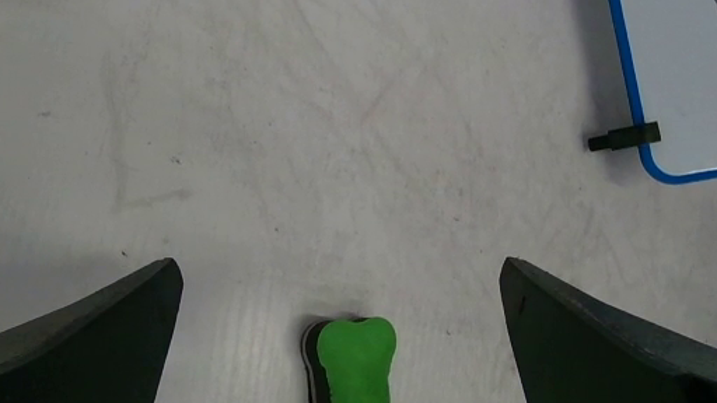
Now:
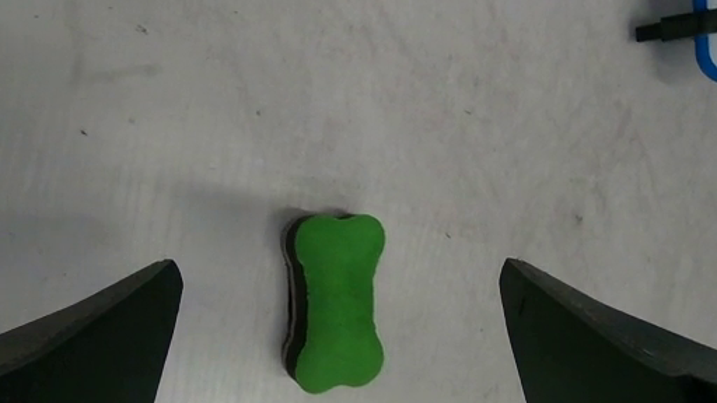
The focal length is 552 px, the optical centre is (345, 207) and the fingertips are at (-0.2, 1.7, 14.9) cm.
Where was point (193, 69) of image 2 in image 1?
[220, 192]
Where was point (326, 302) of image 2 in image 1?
out of view
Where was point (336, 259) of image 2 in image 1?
[355, 360]
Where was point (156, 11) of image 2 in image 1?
[188, 144]
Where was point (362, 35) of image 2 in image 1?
[362, 157]
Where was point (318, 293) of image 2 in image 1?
[340, 393]
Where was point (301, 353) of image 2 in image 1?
out of view
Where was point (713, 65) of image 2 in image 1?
[657, 168]
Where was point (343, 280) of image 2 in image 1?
[362, 380]
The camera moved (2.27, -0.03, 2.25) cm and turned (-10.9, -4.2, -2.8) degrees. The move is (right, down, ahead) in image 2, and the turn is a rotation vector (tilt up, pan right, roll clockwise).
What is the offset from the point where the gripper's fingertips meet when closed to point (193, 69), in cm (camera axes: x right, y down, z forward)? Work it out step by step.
Same point in image 1: (220, 192)
Lens distortion: small
Without the rotation = (220, 192) rotated by (10.9, 4.2, 2.8) degrees = (263, 81)
Shift in x = 263 - 193 = 70 px
Pixels from centre = 263 - 345 = -82 px
Depth = (focal length · move right - pixels from centre · move ahead) / shift = (552 · 2.27 - (-82) · 2.25) / 70 = (1253.04 - (-184.5)) / 70 = 1437.54 / 70 = 20.5 cm
Right of the camera = (x - centre x) · depth / focal length = (193 - 345) · 20.5 / 552 = -5.6 cm
Down from the camera = (y - centre y) · depth / focal length = (69 - 207) · 20.5 / 552 = -5.1 cm
Offset = (right, down, depth) - fingertips = (-5.6, -5.1, 20.5) - (-0.2, 1.7, 14.9) = (-5.4, -6.8, 5.6) cm
Would closing now pinch that exact spot? no
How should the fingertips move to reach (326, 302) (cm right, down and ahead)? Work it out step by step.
Same point in image 1: out of view, so can't triangulate
Depth by eye ≈ 21.7 cm
Right of the camera = (x - centre x) · depth / focal length = (326 - 345) · 21.7 / 552 = -0.7 cm
Down from the camera = (y - centre y) · depth / focal length = (302 - 207) · 21.7 / 552 = 3.7 cm
Offset = (right, down, depth) - fingertips = (-0.7, 3.7, 21.7) - (-0.2, 1.7, 14.9) = (-0.5, 2.0, 6.8) cm
Would closing now pinch that exact spot? no
